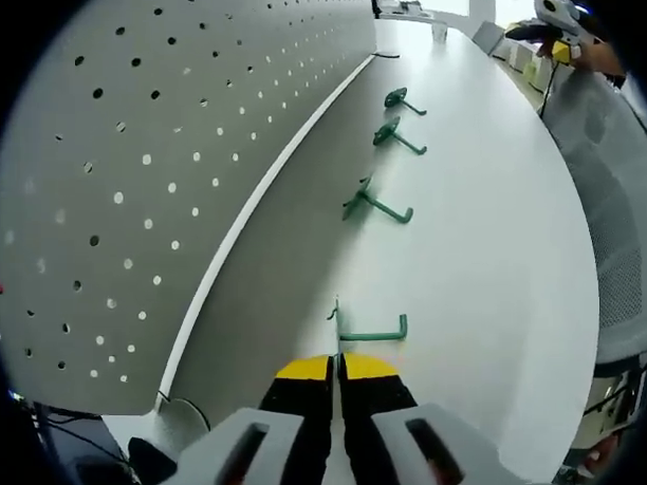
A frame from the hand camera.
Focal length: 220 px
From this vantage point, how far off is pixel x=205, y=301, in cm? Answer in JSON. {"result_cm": 15.4}
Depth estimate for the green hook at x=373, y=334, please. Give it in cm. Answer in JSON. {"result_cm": 12.3}
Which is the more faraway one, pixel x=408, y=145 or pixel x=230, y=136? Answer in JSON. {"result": "pixel x=408, y=145"}
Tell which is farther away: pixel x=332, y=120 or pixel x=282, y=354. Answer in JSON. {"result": "pixel x=332, y=120"}
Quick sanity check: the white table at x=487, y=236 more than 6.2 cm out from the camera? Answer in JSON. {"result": true}
